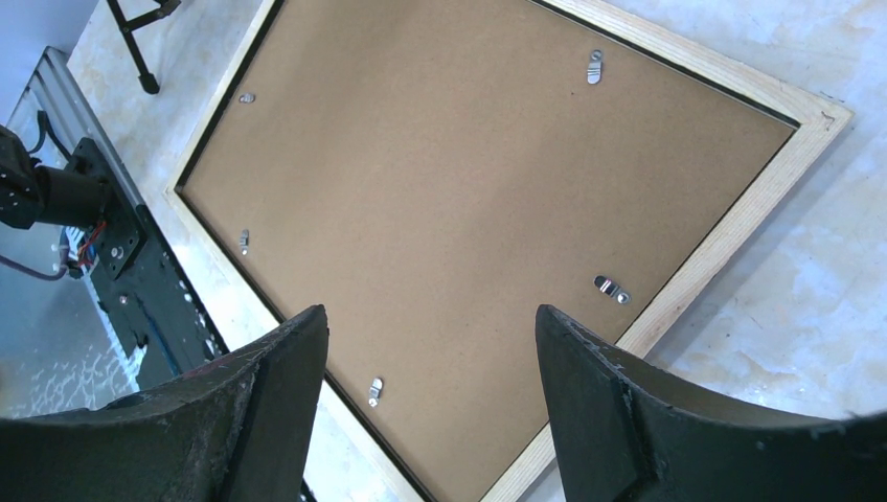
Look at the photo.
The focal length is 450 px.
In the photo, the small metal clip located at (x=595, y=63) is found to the right of the gripper.
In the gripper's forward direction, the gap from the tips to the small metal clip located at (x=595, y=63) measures 0.194 m.
